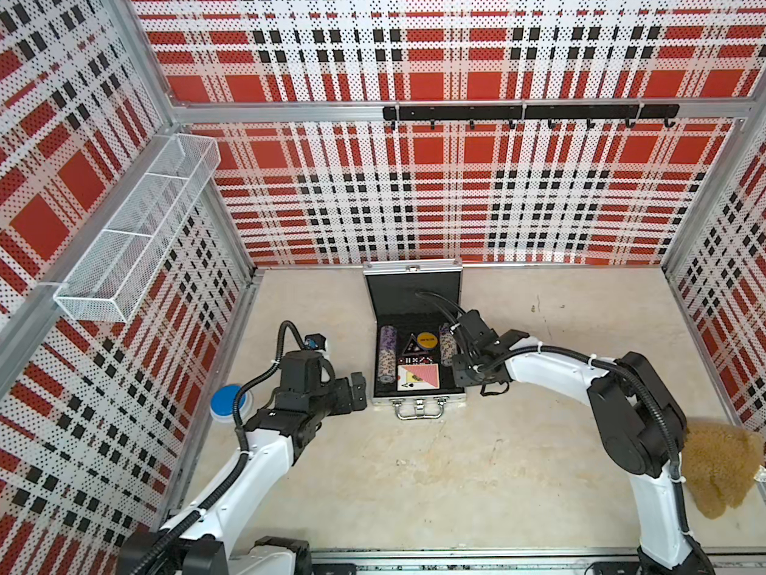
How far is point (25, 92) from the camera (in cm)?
61.4
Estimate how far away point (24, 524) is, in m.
0.603
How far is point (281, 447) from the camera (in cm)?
57.2
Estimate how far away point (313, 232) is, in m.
1.188
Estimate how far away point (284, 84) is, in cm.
88.3
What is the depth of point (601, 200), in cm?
112.4
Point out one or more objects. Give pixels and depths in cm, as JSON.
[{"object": "white wire mesh basket", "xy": [110, 282], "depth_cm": 69.3}]
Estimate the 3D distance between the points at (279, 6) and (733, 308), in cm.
111.1
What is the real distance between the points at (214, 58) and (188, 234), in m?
0.373
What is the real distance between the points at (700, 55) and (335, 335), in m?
0.963
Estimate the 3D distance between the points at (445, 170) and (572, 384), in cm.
65.1
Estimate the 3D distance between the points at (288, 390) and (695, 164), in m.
1.004
